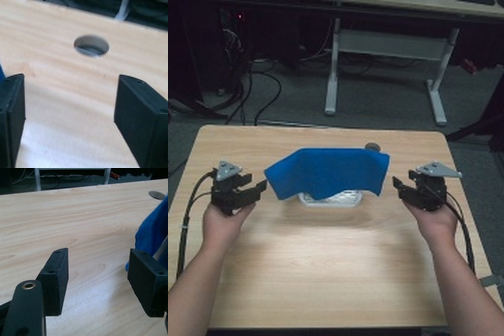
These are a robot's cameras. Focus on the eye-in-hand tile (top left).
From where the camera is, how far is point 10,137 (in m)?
0.072

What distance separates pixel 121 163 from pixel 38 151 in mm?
75

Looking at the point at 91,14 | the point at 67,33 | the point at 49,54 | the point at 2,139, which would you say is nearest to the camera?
the point at 2,139

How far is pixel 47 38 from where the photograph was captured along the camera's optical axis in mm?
325

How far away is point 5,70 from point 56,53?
7.2 cm

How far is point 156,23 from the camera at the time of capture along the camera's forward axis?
5.359 ft

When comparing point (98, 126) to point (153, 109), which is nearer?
point (153, 109)

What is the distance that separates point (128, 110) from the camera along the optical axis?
9.6cm

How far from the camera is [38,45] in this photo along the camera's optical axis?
312 millimetres

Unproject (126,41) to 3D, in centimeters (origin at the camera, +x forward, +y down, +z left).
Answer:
(34.2, -6.3, -6.0)

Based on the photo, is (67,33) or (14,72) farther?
(67,33)

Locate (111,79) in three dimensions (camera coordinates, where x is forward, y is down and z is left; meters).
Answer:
(0.281, -0.006, -0.032)

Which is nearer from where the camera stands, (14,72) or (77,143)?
(77,143)

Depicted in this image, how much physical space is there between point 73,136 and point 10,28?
204 mm

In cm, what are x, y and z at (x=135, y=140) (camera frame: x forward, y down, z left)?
(9.0, 2.2, -1.9)

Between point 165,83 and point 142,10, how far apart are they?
5.175 feet

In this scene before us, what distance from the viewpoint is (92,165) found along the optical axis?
201 millimetres

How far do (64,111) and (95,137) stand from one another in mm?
42

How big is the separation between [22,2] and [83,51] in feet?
0.539

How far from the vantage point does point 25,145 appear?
0.204m

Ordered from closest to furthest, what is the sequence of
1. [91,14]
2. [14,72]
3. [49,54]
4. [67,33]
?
[14,72], [49,54], [67,33], [91,14]

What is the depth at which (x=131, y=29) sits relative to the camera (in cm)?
36.5

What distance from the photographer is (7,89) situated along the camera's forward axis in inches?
3.37
